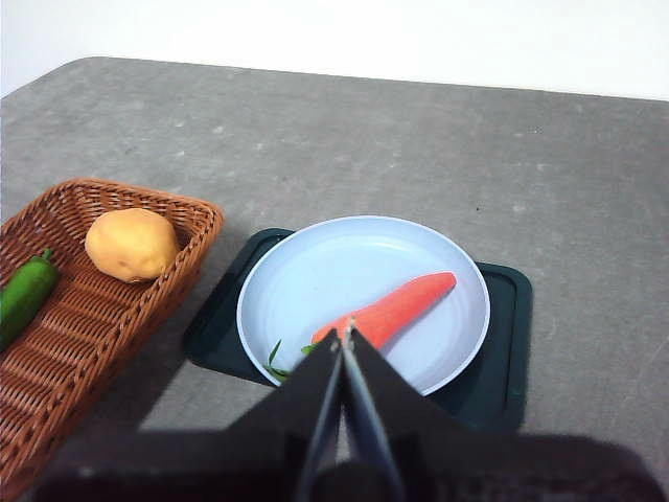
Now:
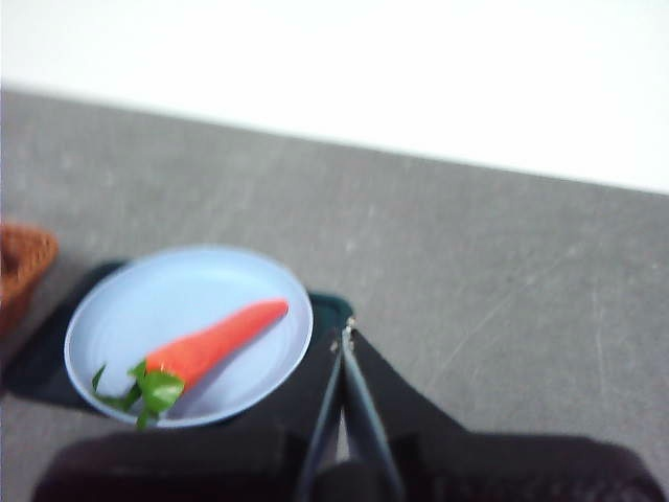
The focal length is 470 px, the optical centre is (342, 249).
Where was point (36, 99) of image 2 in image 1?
[185, 69]
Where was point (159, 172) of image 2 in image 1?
[304, 134]
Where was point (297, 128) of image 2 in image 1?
[444, 75]
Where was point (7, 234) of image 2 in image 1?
[175, 203]
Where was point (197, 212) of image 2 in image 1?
[345, 175]
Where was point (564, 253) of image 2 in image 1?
out of view
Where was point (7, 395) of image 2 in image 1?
[187, 362]
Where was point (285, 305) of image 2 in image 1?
[452, 278]
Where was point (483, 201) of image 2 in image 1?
out of view
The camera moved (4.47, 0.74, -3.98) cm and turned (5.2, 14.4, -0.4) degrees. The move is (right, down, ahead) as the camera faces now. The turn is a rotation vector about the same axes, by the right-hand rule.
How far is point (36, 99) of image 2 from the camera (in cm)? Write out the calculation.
In image 1: (185, 69)
Lens distortion: small
Without the rotation = (185, 69) rotated by (-5.2, -14.4, 0.4) degrees = (48, 96)
Parallax in x = 48 - 36 = 12 px
Pixels from centre = 48 - 342 = -294 px
Depth = (focal length * move right - pixels from centre * move ahead) / parallax = (470 * 4.47 - (-294) * (-3.98)) / 12 = (2100.9 - 1170.12) / 12 = 930.78 / 12 = 77.6 cm
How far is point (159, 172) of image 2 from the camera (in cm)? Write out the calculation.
In image 1: (304, 134)
Lens distortion: small
Without the rotation = (304, 134) rotated by (-5.2, -14.4, 0.4) degrees = (182, 173)
Parallax in x = 182 - 159 = 23 px
Pixels from centre = 182 - 342 = -160 px
Depth = (focal length * move right - pixels from centre * move ahead) / parallax = (470 * 4.47 - (-160) * (-3.98)) / 23 = (2100.9 - 636.8) / 23 = 1464.1 / 23 = 63.7 cm
